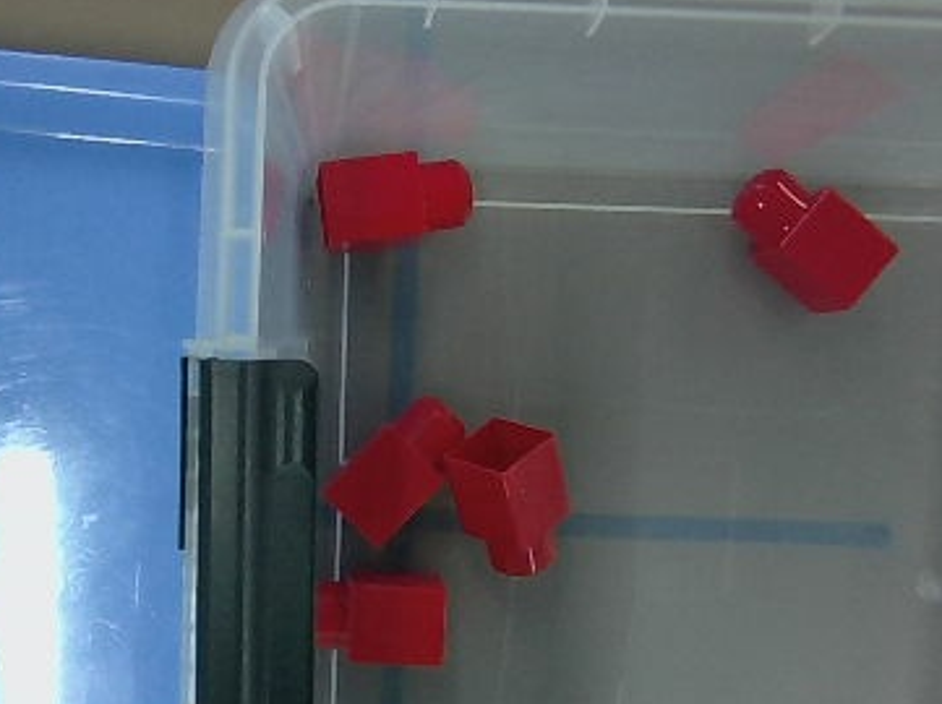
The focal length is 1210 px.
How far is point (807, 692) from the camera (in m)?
0.503
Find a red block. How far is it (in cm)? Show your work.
Position in the image: (815, 243)
Opposite edges: (748, 186), (867, 287)
Span in pixels = √((867 - 748)² + (287 - 186)²) = 156 px
Real span ≈ 5.9 cm
Depth = focal length × real span / span in pixels = 1210 × 5.9 / 156 = 45.8 cm
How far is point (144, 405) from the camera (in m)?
0.493
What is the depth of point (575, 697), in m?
0.501
